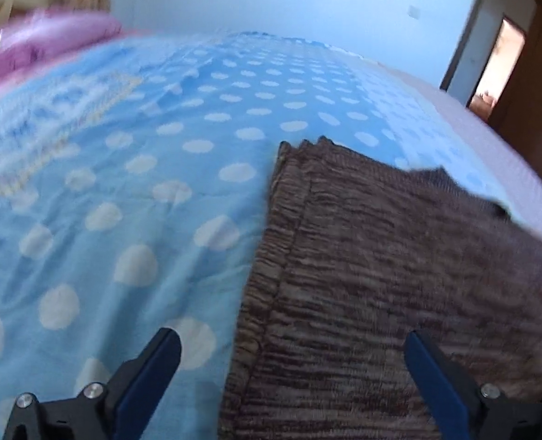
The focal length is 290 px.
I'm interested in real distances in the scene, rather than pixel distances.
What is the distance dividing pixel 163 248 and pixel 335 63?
76.0cm

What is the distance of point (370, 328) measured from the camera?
0.452 feet

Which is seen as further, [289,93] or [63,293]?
[289,93]

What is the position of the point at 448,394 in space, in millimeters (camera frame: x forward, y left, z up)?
(60, -53, -52)

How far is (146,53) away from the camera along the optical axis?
0.516 m

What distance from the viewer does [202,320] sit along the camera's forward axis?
0.137m

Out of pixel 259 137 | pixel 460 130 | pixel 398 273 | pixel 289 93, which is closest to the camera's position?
pixel 398 273

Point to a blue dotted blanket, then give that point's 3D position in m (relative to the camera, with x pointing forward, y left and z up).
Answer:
(113, 224), at (0.173, 0.108, 0.000)

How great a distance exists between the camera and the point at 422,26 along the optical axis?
1.541m

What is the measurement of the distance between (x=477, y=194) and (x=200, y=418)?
1.246 ft

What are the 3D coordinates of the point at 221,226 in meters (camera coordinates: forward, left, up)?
(0.186, 0.033, -0.004)

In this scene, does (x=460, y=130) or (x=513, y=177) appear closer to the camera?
(x=513, y=177)

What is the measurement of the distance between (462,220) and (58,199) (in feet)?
1.161

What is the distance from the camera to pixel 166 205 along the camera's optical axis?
193 mm

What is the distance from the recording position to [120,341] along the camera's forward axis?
0.118 m

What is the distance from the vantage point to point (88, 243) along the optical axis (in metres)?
0.157

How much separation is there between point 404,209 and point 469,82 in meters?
4.382

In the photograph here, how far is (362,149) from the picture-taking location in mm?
295
